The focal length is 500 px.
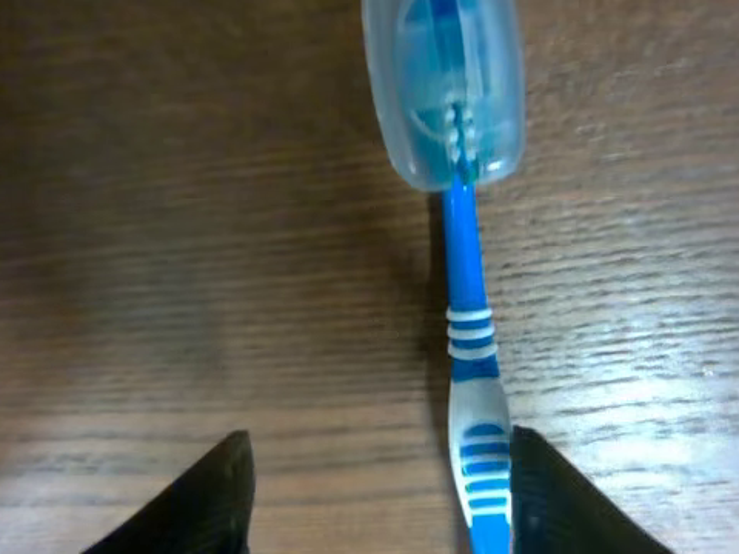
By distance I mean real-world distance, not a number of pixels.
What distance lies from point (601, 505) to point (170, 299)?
93 mm

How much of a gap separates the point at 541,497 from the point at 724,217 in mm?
68

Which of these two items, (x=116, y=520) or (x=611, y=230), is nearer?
(x=611, y=230)

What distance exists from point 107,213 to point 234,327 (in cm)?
3.7

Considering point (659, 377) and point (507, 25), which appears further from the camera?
point (659, 377)

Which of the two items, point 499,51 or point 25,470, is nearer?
point 499,51

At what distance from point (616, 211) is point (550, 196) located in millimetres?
14

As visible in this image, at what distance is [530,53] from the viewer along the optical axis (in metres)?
0.092

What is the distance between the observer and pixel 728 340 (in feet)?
0.355

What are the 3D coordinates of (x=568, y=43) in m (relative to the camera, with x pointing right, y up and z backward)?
(0.036, 0.043, -0.091)

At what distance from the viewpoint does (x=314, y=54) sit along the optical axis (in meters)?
0.094

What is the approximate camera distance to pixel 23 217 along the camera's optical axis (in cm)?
10.8

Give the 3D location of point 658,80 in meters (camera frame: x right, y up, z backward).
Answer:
(0.054, 0.036, -0.092)

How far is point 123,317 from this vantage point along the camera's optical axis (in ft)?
0.378

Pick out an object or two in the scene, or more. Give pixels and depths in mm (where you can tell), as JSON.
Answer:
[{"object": "handle", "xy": [464, 308], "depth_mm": 100}, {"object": "clear head cap", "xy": [442, 85]}]

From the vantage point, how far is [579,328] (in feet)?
0.358

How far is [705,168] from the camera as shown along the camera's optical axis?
0.096m

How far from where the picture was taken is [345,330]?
11.3cm
